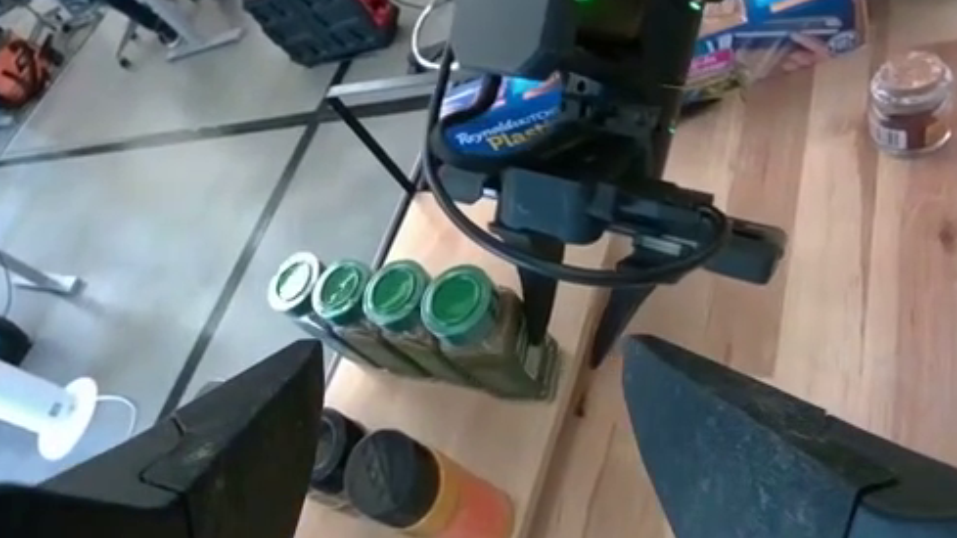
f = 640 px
- Would it be false to say the small jar near (x=911, y=85) is to the right of the orange jar near (x=411, y=488) from the camera's view?
1) no 2) yes
- 1)
- If the wrist camera were aimed at the green-lidded jar near (x=394, y=294), which way should it pan to aim at the small jar near (x=911, y=85), right or left?
1) left 2) right
- 2)
